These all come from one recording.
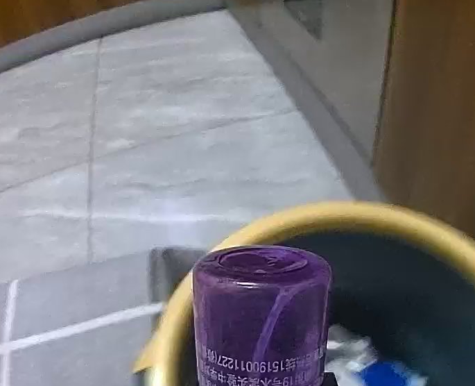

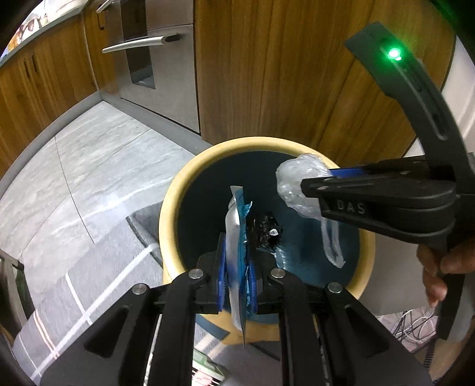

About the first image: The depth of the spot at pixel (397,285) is 333 mm.
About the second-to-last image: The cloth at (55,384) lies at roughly 269 mm from the camera.
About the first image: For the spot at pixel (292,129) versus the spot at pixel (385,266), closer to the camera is the spot at pixel (385,266).
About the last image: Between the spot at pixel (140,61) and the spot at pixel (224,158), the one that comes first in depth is the spot at pixel (224,158).
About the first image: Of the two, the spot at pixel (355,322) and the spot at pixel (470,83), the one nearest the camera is the spot at pixel (470,83).
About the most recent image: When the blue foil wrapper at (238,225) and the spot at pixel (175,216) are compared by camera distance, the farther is the spot at pixel (175,216).
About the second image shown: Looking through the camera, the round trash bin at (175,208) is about 193 mm away.
